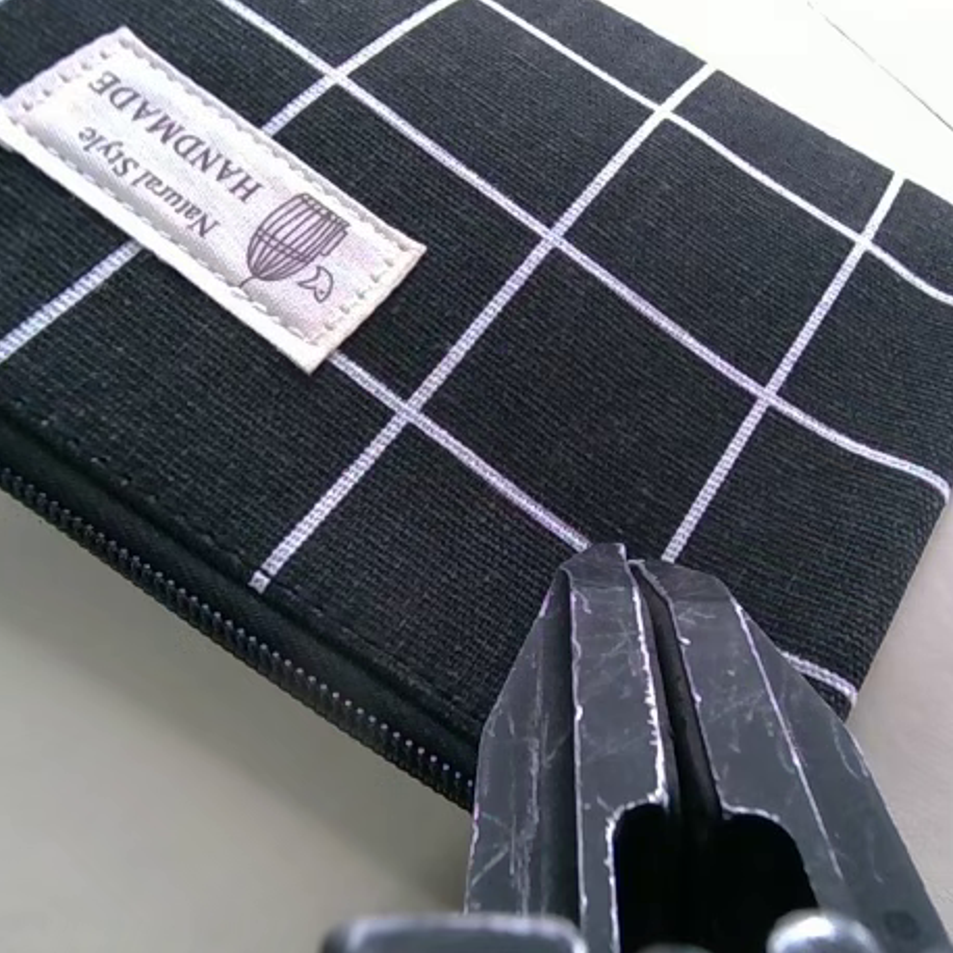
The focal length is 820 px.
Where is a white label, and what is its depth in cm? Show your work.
Position in the image: (200, 194)
Edges: (42, 71), (370, 313)
Apparent span = √((370 − 42)² + (313 − 71)²) = 408 px
Real span ≈ 5.8 cm
Depth = focal length × real span ÷ apparent span = 820 × 5.8 ÷ 408 = 11.7 cm
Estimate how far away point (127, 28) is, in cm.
11.9
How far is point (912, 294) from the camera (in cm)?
13.8
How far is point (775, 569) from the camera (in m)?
0.109
